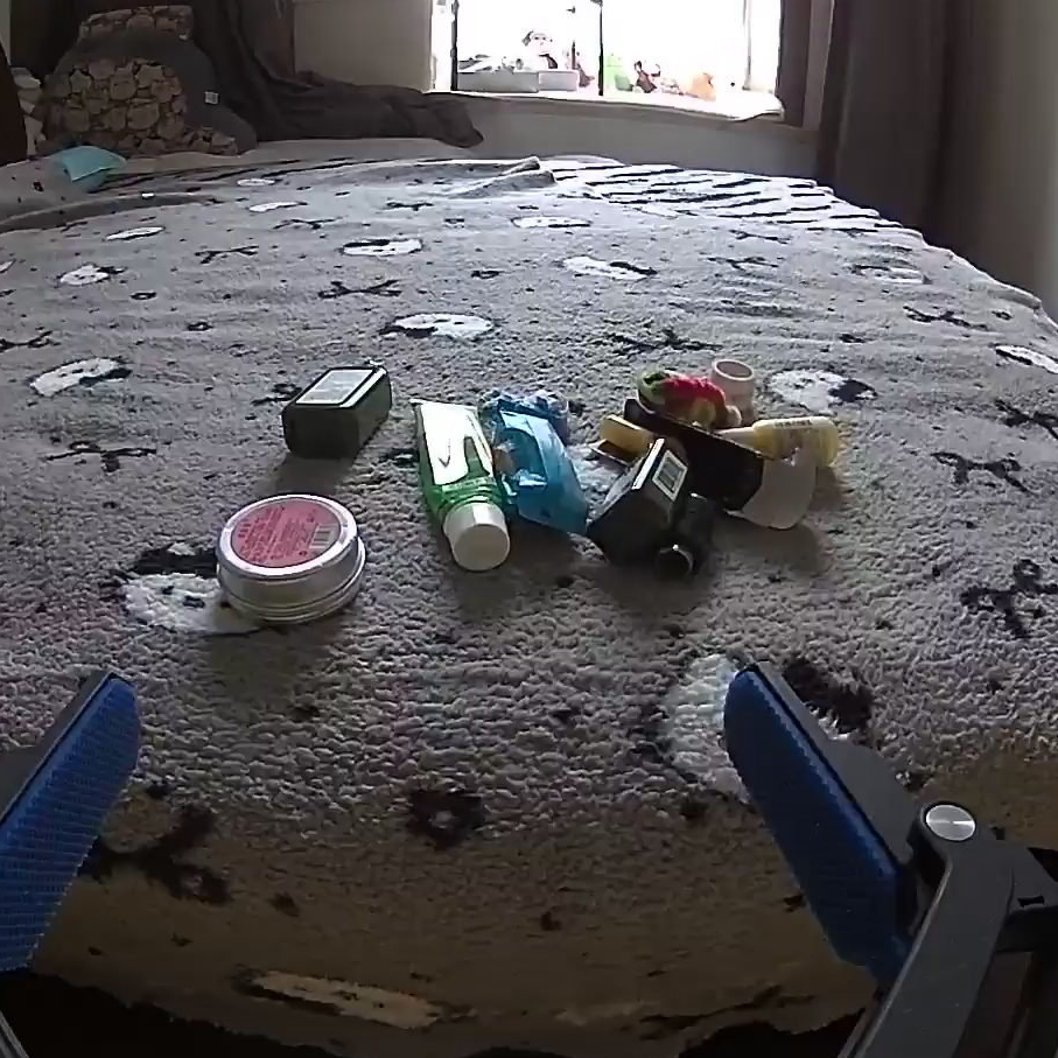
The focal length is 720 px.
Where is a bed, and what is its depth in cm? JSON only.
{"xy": [554, 280], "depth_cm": 69.6}
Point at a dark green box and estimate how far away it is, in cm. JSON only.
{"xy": [335, 408], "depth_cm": 41.7}
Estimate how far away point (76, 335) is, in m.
0.632
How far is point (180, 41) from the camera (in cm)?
150.4
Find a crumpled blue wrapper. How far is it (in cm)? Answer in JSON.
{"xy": [537, 461], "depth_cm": 36.4}
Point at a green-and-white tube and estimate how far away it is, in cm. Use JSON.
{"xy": [463, 478], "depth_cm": 37.6}
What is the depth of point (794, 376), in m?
0.519
